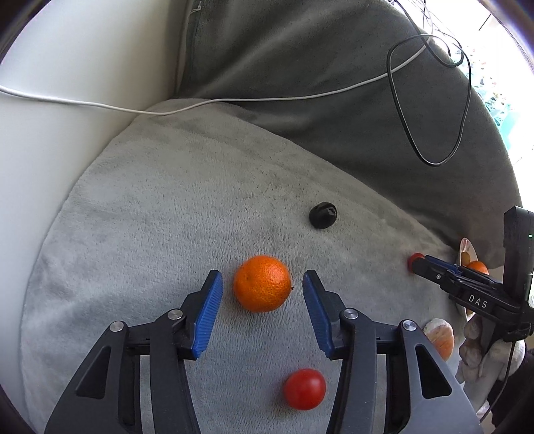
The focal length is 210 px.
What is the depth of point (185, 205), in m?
0.146
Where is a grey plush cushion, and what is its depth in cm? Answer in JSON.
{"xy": [150, 207], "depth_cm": 13.6}
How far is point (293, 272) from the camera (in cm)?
15.3
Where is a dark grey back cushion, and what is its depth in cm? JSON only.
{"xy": [300, 67], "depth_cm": 16.2}
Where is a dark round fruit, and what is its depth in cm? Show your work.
Location: (322, 215)
Opposite edges: (310, 222), (336, 208)
Apparent size = √((336 − 310)² + (222 − 208)²) = 30 px
Real size ≈ 2.5 cm
Distance from the camera = focal length × real size / apparent size = 210 × 2.5 / 30 = 17.5 cm
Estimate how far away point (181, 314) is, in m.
0.077
